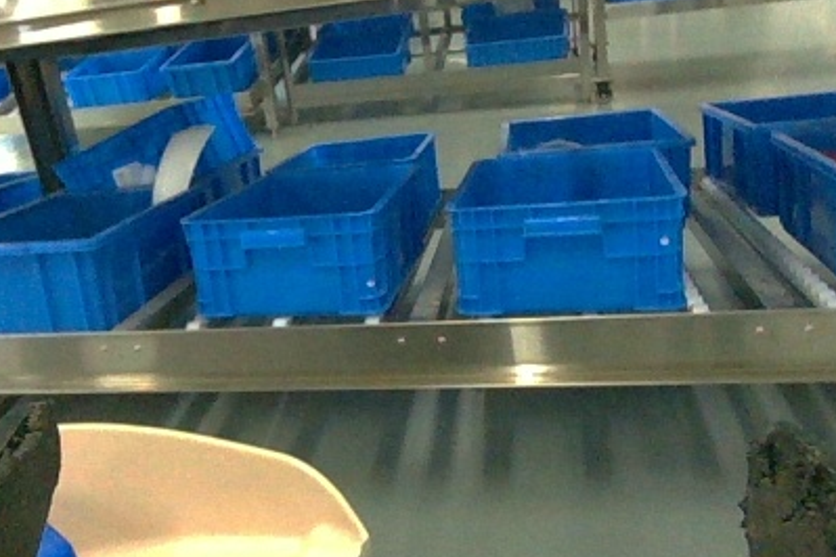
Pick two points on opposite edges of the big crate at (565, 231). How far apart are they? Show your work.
True size ≈ 30.5 cm
Opposite edges: (454, 234), (682, 228)
Size in pixels = √((682 - 454)² + (234 - 228)²) = 228 px
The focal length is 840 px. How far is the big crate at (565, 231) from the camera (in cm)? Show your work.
Distance = focal length × true size / size in pixels = 840 × 30.5 / 228 = 112.4 cm
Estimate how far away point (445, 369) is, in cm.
120.8
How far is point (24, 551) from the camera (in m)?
0.09
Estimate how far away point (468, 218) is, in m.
1.18
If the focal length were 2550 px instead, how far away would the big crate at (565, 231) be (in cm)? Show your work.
Distance = focal length × true size / size in pixels = 2550 × 30.5 / 228 = 341.1 cm
